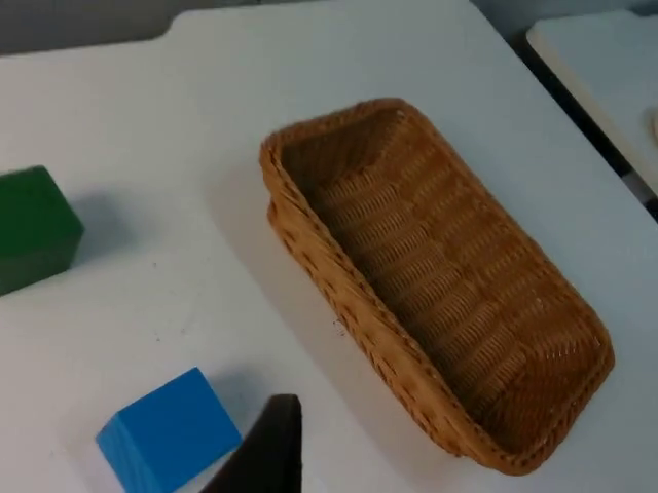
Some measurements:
Which of the green cube near (x=31, y=231) or the basket near (x=309, y=252) is the shorter distance from the camera? Answer: the green cube
Which of pixel (x=181, y=321) or the blue cube near (x=170, y=432) is the shorter distance from the camera? Answer: the blue cube near (x=170, y=432)
Which of pixel (x=641, y=19) or pixel (x=398, y=174) is the shorter distance from the camera? Answer: pixel (x=398, y=174)
Which of pixel (x=610, y=137) or pixel (x=306, y=78) is the shorter distance from the camera? Answer: pixel (x=306, y=78)
Which of pixel (x=105, y=312) or pixel (x=585, y=233) is the shorter distance from the camera? Answer: pixel (x=105, y=312)
how far apart the basket near (x=309, y=252) and the blue cube near (x=170, y=432) Answer: 18.2 cm
how far away is pixel (x=181, y=321) from the green cube near (x=31, y=231) Answer: 11.2 cm
